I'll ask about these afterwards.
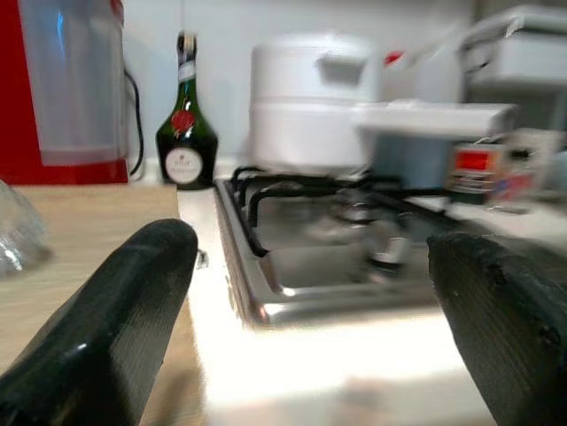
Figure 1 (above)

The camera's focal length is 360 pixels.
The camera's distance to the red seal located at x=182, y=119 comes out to fifty-six centimetres.
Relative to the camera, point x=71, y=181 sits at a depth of forty-six centimetres.
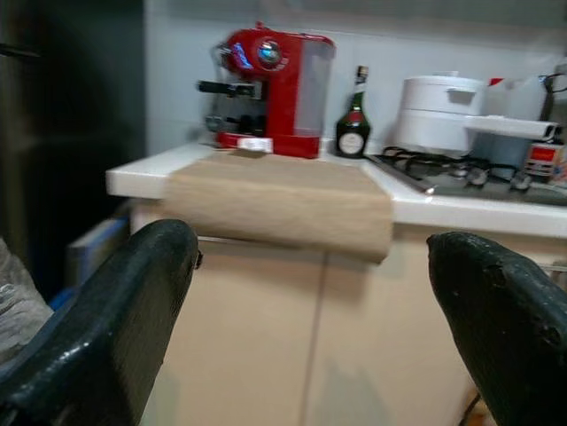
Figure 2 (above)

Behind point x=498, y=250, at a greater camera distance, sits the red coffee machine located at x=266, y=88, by seventy-five centimetres.
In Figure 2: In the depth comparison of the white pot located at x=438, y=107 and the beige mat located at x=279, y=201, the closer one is the beige mat.
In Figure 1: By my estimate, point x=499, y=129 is thirty-six centimetres from the camera.
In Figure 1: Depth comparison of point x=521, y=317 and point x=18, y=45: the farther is point x=18, y=45.
